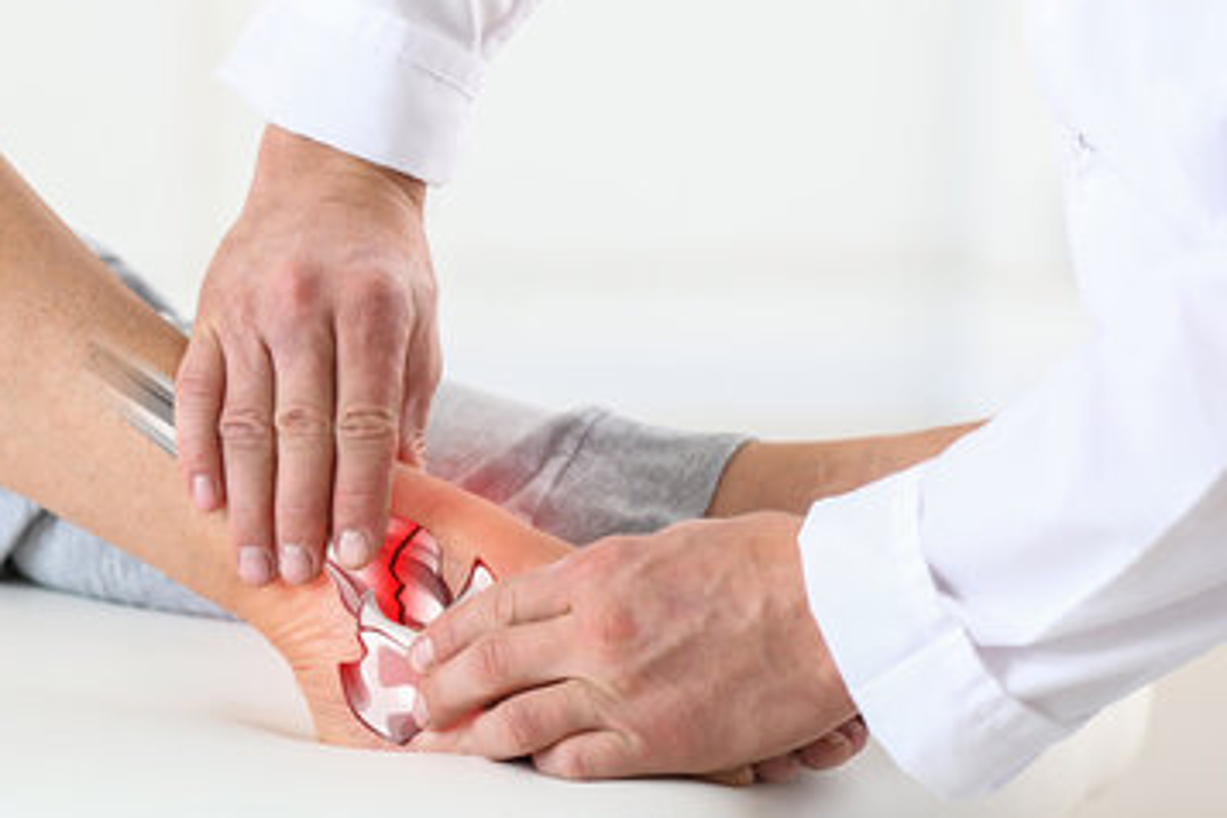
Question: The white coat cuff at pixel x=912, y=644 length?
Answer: 0.13 m.

